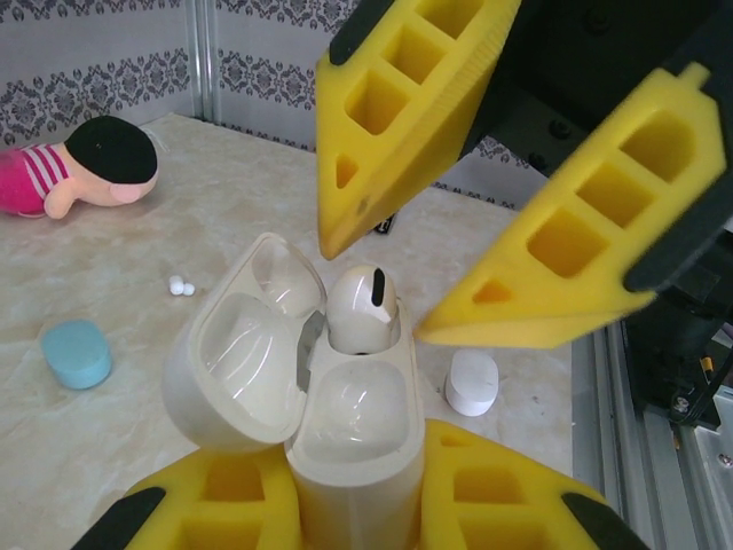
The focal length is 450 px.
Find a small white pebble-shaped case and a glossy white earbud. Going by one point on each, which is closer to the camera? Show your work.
Small white pebble-shaped case: at (472, 383), depth ~ 36.5 cm
Glossy white earbud: at (363, 307), depth ~ 9.2 cm
Comparison: 9.2 < 36.5
Closer to the camera: glossy white earbud
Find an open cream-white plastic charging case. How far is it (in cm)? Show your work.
Pixel: (345, 453)
Opposite edges: (209, 296), (421, 478)
Span in the image = sqrt((421 - 209)**2 + (478 - 296)**2) = 279 px
Actual span ~ 4.3 cm
Distance from the camera = focal length * actual span / span in the image = 450 * 4.3 / 279 = 6.9 cm
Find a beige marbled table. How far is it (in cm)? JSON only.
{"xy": [103, 460], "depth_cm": 30.1}
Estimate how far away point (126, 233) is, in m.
0.506
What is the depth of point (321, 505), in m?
0.063
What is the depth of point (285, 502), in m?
0.060
